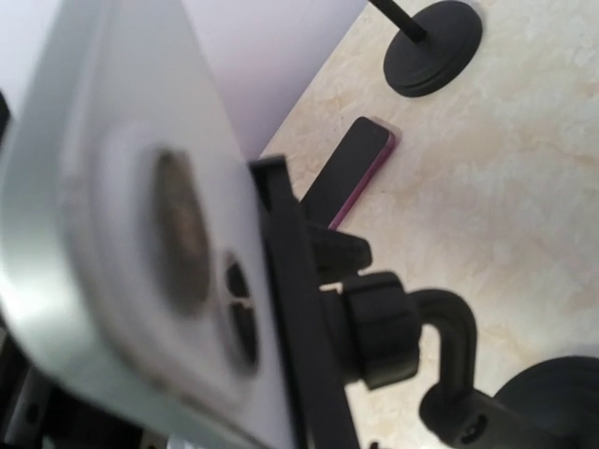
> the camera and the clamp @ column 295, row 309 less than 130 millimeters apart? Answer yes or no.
yes
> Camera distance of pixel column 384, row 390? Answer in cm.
Around 34 centimeters.
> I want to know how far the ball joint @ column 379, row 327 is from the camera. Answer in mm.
It's 92 millimeters away.
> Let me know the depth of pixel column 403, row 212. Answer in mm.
It's about 400 millimeters away.
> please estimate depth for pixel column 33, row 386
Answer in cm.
Depth: 13 centimeters.
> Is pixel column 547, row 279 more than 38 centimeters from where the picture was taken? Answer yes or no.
no
